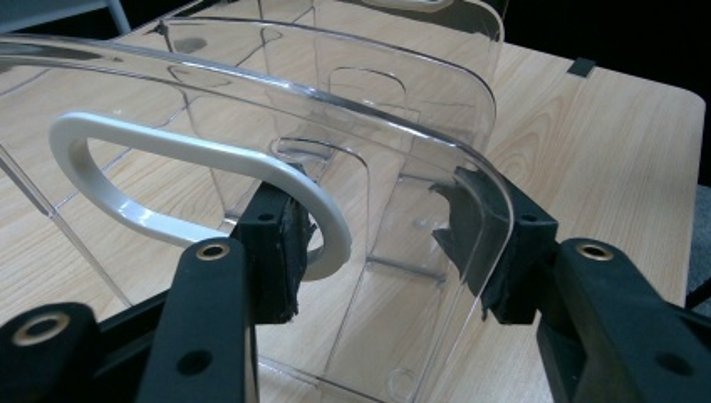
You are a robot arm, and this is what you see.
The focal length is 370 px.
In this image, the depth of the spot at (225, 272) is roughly 6.8 cm.
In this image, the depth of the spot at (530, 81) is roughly 38.3 cm.
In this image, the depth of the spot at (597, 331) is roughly 5.5 cm.
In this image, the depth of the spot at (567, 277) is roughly 6.8 cm.
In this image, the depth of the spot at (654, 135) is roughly 31.7 cm.
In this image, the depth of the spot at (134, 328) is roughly 6.7 cm.
